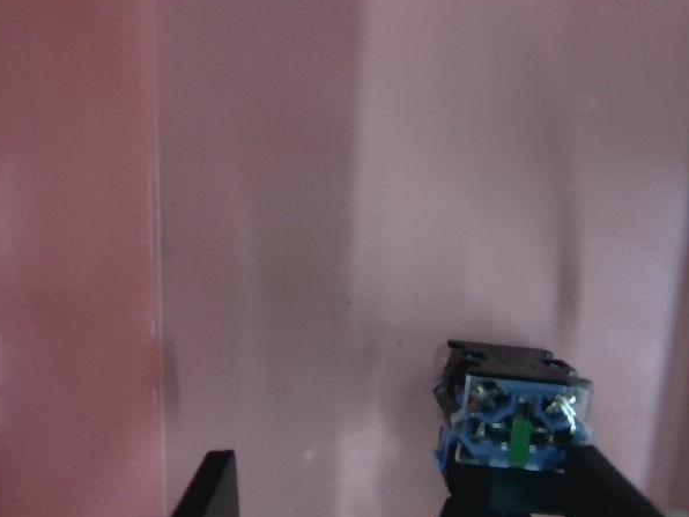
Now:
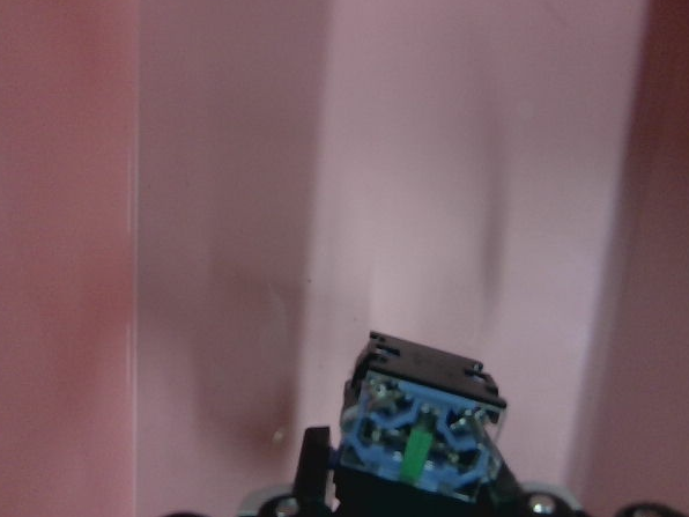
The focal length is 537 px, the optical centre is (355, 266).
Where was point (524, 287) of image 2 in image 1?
[595, 293]
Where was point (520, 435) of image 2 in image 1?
hidden
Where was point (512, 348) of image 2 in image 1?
[584, 363]
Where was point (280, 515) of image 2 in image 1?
on the gripper
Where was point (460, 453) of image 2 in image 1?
moved
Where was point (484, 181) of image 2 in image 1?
[547, 174]
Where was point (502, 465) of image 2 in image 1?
on the gripper
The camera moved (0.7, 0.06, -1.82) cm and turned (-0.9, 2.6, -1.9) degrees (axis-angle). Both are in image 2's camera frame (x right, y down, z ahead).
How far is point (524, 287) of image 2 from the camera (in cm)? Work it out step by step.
Match in image 1: (595, 293)
Lens distortion: small
Without the rotation = (595, 293) rotated by (0.9, -2.6, 1.9) degrees = (565, 292)
Disparity in x = 565 - 524 = 41 px
Pixels from centre = 565 - 355 = 210 px
Depth = (focal length · move right - pixels from centre · move ahead) / disparity = (537 · 0.7 - 210 · (-1.82)) / 41 = (375.9 - (-382.2)) / 41 = 758.1 / 41 = 18.5 cm
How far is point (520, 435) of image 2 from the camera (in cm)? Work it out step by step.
Match in image 1: hidden, so can't triangulate
Depth by eye ≈ 19.3 cm
